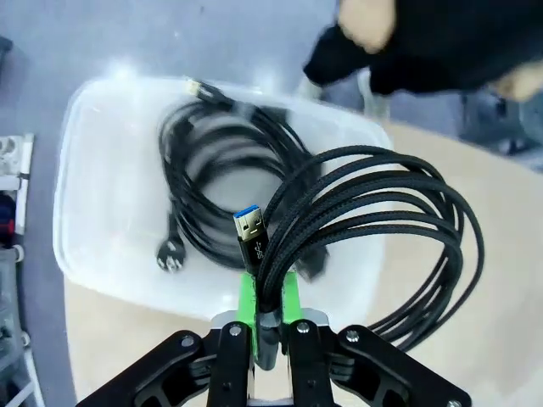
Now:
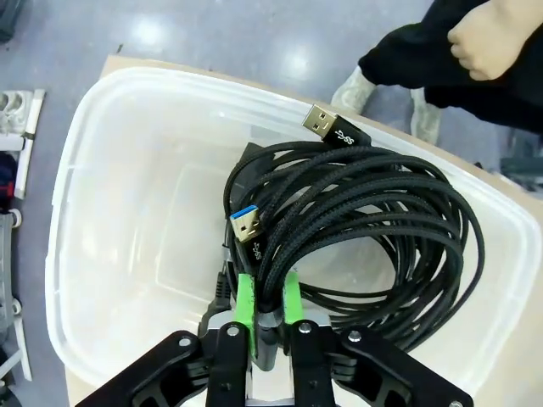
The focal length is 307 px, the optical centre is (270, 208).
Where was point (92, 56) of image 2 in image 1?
[73, 99]
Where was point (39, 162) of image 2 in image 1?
[35, 199]
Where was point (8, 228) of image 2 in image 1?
[12, 262]
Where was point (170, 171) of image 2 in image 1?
[133, 151]
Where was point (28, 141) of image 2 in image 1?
[23, 181]
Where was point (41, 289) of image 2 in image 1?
[48, 318]
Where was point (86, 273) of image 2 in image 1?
[80, 213]
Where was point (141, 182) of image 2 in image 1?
[115, 161]
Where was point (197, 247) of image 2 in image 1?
[155, 200]
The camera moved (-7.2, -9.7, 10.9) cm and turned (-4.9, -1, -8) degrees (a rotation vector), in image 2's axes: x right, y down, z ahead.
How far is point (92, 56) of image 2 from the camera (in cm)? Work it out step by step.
Match in image 1: (73, 99)
Lens distortion: too large to triangulate
Estimated depth: about 104.5 cm
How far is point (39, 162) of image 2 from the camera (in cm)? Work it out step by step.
Match in image 1: (35, 199)
Lens distortion: too large to triangulate
Estimated depth: about 110.0 cm
